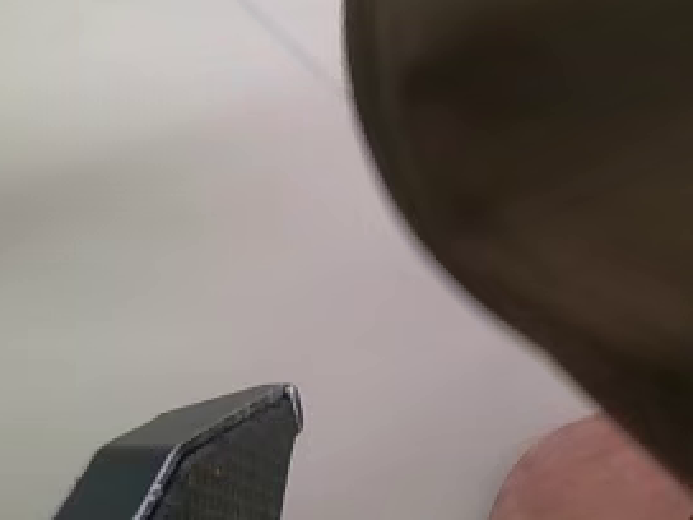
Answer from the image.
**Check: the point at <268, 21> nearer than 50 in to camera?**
yes

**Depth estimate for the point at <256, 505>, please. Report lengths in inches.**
From where the picture was taken, the point at <256, 505> is about 3.6 in away.

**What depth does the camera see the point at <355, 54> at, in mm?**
From the lens, the point at <355, 54> is about 198 mm away.

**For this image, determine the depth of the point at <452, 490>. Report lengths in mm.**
Looking through the camera, the point at <452, 490> is about 361 mm away.

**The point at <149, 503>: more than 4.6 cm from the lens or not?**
yes

